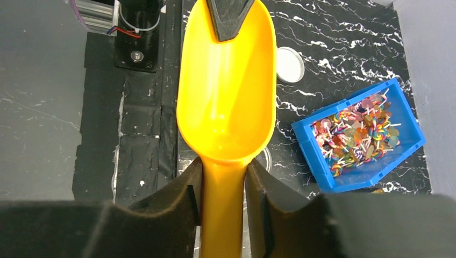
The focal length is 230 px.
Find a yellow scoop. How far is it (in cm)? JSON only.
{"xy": [227, 83], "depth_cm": 16.2}
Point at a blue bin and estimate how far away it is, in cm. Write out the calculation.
Location: (364, 174)
Opposite edges: (342, 100), (379, 179)
Size in pixels = sqrt((379 - 342)**2 + (179 - 100)**2) = 87 px
Real size ~ 15.5 cm
Distance from the camera = focal length * real size / size in pixels = 230 * 15.5 / 87 = 41.0 cm
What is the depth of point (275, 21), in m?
0.545
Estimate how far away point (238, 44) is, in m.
0.162
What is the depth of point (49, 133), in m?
0.331
